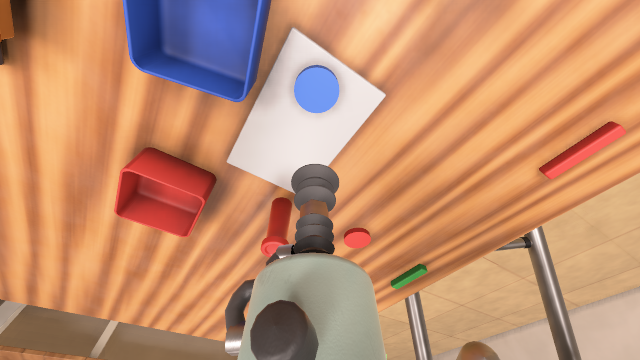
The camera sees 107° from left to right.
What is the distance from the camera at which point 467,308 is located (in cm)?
235.6

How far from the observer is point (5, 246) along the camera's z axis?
0.417 m

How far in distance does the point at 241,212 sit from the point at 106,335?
2.571 m

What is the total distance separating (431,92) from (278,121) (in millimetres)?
165

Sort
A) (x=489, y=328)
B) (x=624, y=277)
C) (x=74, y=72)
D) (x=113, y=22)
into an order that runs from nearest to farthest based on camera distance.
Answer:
(x=113, y=22) → (x=74, y=72) → (x=624, y=277) → (x=489, y=328)

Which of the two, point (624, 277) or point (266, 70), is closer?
point (266, 70)

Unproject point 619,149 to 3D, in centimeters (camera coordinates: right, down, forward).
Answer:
(37.2, -3.8, 29.9)

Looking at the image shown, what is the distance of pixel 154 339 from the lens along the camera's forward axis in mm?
2445

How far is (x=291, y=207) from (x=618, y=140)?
41.5 cm

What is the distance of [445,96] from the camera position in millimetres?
256

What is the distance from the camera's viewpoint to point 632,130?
283 millimetres

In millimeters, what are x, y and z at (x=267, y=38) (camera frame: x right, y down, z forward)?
(-48, -130, 221)

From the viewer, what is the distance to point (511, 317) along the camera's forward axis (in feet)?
8.200

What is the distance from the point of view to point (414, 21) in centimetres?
21.3

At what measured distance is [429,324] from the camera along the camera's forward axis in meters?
2.603

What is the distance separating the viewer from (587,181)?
0.332 m

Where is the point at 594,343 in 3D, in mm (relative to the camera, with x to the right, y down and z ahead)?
(2477, 1475, 2174)

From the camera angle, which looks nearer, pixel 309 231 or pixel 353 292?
pixel 353 292

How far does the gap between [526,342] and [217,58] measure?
3.749m

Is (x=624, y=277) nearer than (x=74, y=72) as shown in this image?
No

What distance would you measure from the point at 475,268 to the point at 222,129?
2229mm

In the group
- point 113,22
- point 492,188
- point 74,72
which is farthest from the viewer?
point 492,188

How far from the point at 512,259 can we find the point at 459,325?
4.186ft
